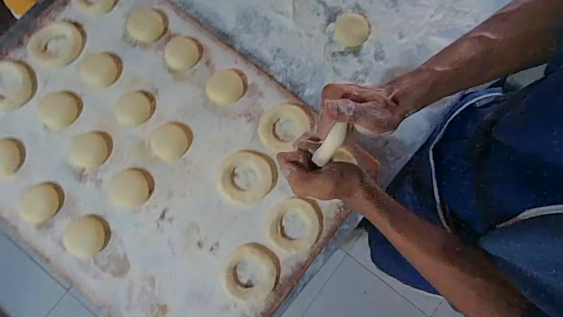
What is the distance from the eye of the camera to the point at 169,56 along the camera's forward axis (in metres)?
0.54

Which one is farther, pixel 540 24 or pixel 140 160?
pixel 140 160

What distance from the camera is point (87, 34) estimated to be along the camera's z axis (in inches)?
21.21

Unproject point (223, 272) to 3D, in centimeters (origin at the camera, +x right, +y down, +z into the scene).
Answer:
(-8.1, 16.0, 47.6)

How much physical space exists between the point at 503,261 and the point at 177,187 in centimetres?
41.6

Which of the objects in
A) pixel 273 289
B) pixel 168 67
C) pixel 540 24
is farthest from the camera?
pixel 168 67

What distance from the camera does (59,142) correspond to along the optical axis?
1.672 feet

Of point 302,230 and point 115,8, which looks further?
point 115,8

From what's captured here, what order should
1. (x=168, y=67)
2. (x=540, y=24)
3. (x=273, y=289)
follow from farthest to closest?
(x=168, y=67) > (x=273, y=289) > (x=540, y=24)

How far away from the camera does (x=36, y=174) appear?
504 mm

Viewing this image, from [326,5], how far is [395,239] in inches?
15.22

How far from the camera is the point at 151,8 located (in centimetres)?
54.7

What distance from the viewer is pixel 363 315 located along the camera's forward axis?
138.2 centimetres

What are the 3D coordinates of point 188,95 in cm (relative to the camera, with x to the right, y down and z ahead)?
(-14.4, -9.7, 52.4)

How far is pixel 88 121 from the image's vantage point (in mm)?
518

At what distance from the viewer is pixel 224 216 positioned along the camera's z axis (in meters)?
0.49

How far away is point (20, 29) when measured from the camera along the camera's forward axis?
0.55 metres

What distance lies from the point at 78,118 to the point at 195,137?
0.592ft

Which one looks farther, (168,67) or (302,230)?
(168,67)

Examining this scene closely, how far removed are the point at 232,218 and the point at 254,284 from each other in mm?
96

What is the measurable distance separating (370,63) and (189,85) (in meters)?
0.29

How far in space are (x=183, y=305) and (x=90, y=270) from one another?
0.463ft

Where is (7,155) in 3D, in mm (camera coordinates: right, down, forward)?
(-408, -4, 506)
